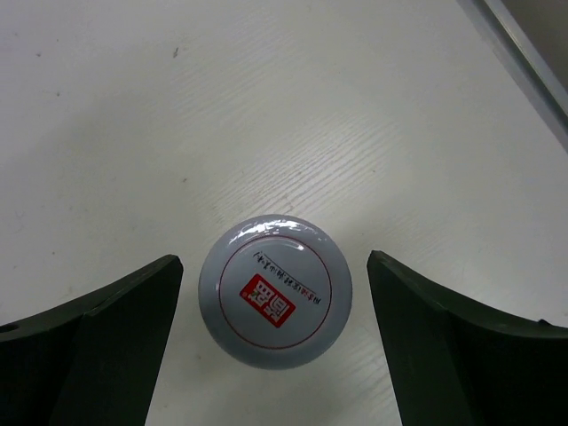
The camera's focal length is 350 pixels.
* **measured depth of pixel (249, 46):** 24.2 cm
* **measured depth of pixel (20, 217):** 23.3 cm
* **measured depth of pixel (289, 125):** 23.8 cm
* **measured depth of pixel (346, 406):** 22.6 cm
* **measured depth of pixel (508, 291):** 23.2 cm
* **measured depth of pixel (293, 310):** 13.5 cm
